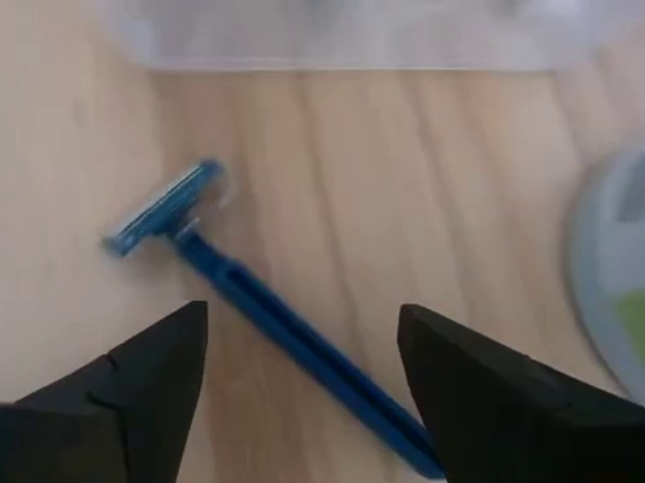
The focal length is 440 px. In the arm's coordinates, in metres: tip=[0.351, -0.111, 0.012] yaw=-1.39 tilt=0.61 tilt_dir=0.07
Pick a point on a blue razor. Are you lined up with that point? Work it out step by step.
Blue razor: at (246, 290)
Spot straight below the gripper: (300, 323)
Gap right in the picture ≈ -0.016 m
Gap up in the picture ≈ 0.010 m
Picture right, in the arm's axes = (cos(yaw), sin(yaw)) = (cos(-1.39), sin(-1.39)) = (0.180, -0.984)
Picture up, in the arm's axes = (-sin(yaw), cos(yaw)) = (0.984, 0.180)
Move = gap right × picture right + gap up × picture up = -0.016 × (0.180, -0.984) + 0.010 × (0.984, 0.180) = (0.007, 0.018) m
New position = tip + move = (0.351, -0.111) + (0.007, 0.018) = (0.358, -0.093) m
Distance to move = √(0.007² + 0.018²) = 0.019 m
Lined up (within 0.02 m)? 0.019 < 0.02, so yes
